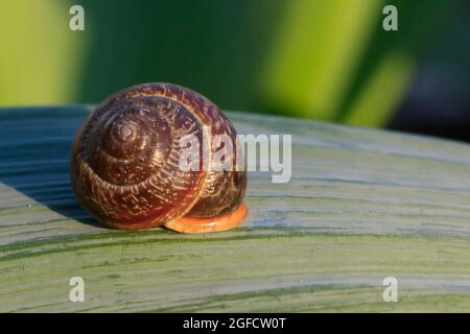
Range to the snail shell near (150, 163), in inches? It's roughly 5.9 inches from the lens.
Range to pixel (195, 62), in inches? It's roughly 6.9 inches from the lens.
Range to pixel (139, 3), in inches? It's roughly 6.8 inches from the lens.
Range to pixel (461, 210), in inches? It's roughly 6.2 inches from the lens.
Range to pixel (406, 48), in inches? It's roughly 7.5 inches from the lens.
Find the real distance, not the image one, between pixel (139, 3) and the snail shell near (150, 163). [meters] 0.031 meters or so.
